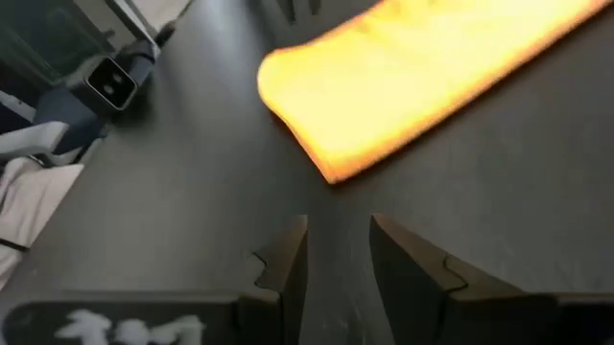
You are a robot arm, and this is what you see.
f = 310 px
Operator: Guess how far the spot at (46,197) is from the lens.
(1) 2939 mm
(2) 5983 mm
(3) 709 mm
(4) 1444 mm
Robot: (3)
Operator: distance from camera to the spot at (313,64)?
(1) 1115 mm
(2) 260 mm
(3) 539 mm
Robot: (2)
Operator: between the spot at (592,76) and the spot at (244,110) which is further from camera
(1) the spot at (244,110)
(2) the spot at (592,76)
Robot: (1)
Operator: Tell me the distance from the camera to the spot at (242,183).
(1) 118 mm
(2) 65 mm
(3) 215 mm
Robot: (3)
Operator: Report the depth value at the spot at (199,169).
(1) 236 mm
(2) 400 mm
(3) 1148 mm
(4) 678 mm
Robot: (1)
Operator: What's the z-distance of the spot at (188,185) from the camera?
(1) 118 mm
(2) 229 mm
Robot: (2)
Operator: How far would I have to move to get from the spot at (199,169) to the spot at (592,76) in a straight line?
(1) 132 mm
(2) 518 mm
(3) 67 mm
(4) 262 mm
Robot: (4)
